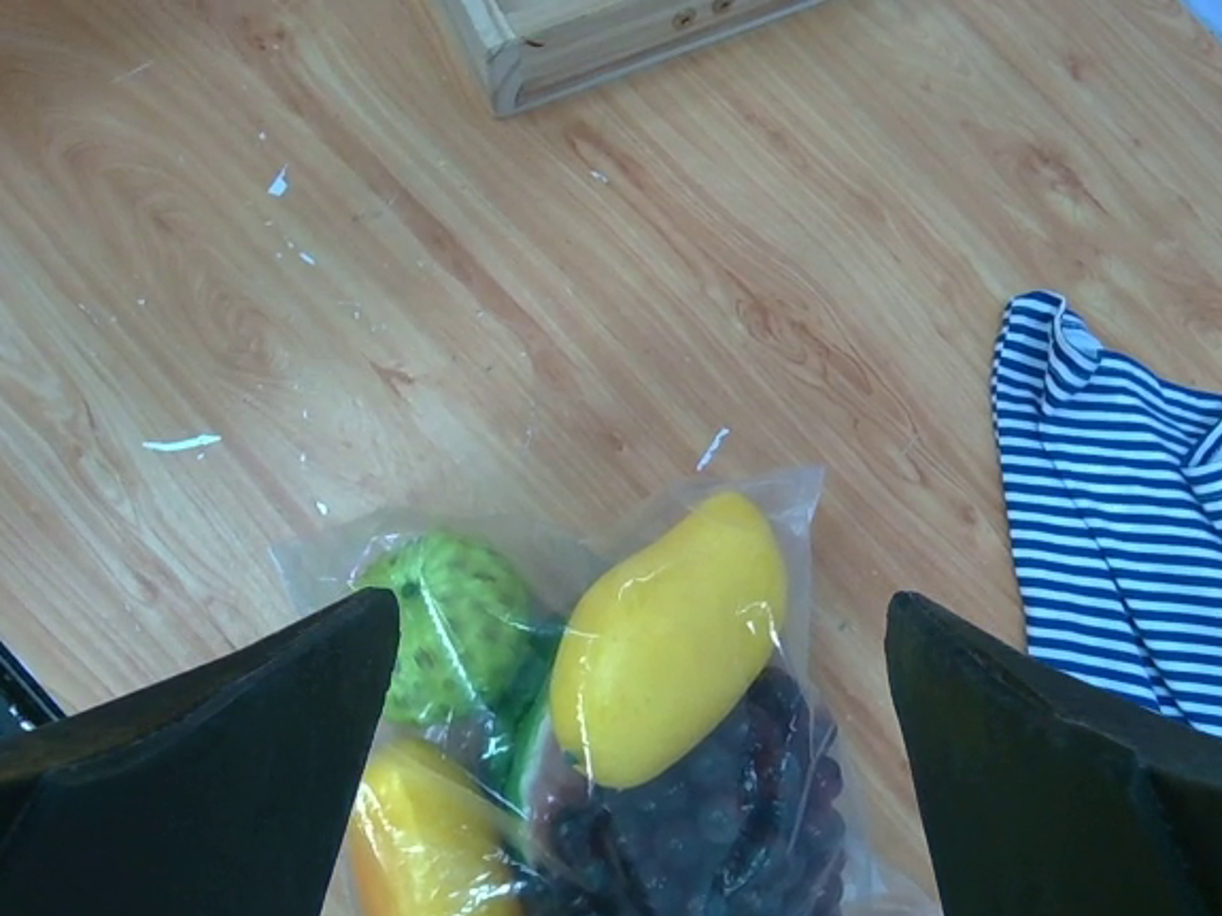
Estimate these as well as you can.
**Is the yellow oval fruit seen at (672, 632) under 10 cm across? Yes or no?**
Yes.

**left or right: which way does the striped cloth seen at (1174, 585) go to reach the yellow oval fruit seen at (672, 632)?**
Left.

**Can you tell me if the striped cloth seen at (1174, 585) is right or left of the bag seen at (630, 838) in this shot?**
Right.

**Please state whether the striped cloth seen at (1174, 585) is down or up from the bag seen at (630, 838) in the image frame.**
Up.

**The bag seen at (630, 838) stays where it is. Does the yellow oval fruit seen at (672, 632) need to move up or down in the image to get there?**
Down.

